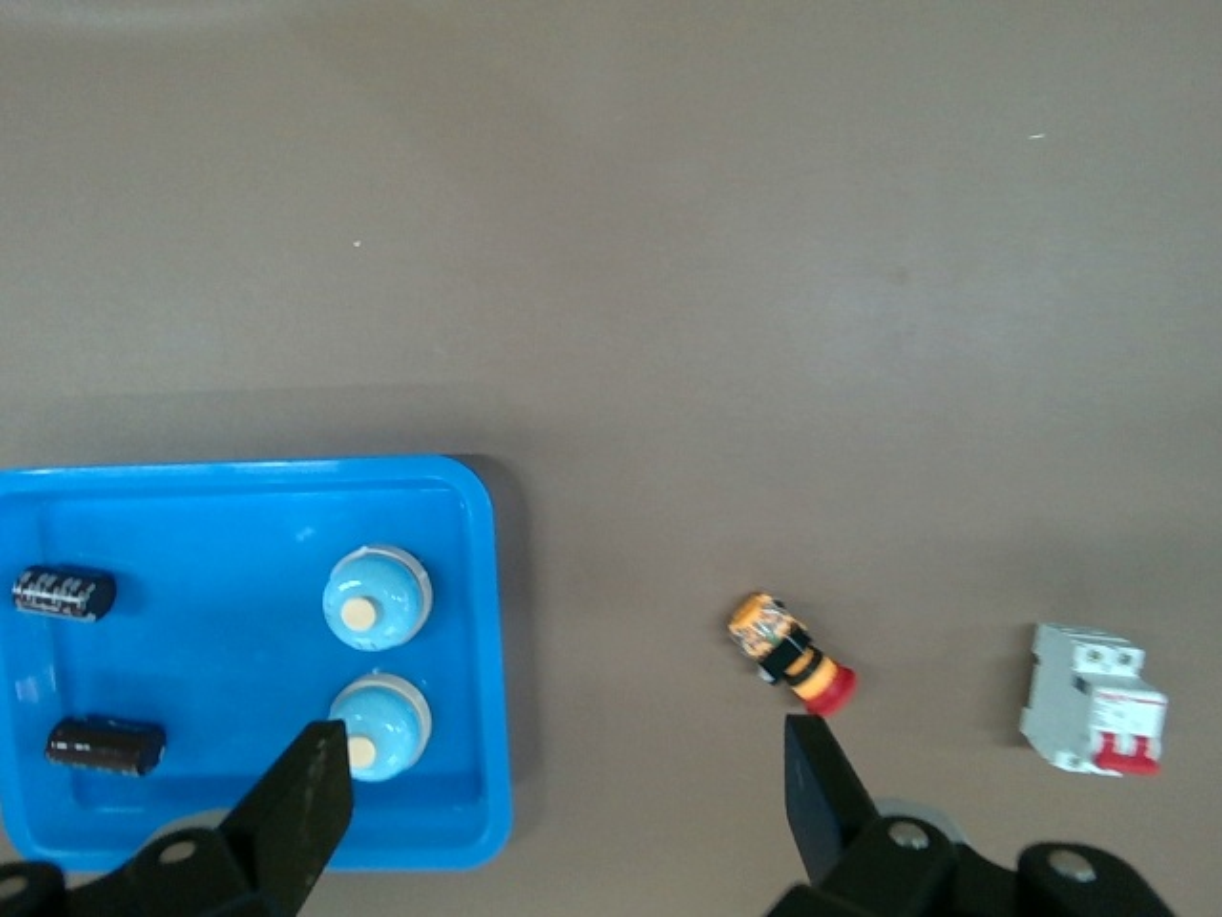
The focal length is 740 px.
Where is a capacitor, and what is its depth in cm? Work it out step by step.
Position in the image: (73, 593)
Edges: (60, 616), (67, 568)
Span in pixels = sqrt((67 - 60)**2 + (616 - 568)**2) = 49 px
True span ~ 2.9 cm
Depth = focal length * true span / span in pixels = 740 * 2.9 / 49 = 43.8 cm
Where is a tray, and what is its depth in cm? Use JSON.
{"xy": [214, 648], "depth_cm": 48.0}
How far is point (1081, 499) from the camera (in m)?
0.444
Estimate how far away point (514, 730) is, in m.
0.479
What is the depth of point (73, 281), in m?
0.456
